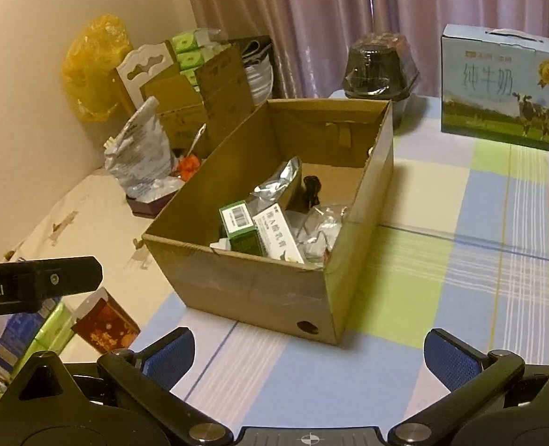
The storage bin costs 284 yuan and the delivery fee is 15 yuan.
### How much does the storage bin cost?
284 yuan

### Quick one: depth of pixel (125, 52) in millimeters?
approx. 1313 mm

### How far from the camera would you say the blue milk case located at (513, 89) is in millimeters?
approx. 480 mm

### Quick one: depth of pixel (518, 316) in millimeters?
approx. 318 mm

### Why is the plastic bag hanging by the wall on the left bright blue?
It isn't blue; it's yellow.

### Of the spot located at (104, 326) and the open cardboard box located at (255, 288), which lies nearer to the camera?
the open cardboard box

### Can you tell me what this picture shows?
A robot gripper reaches toward an open box holding small packages, on a table with a checked cloth and other household items around it.

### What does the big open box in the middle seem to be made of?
Brown cardboard

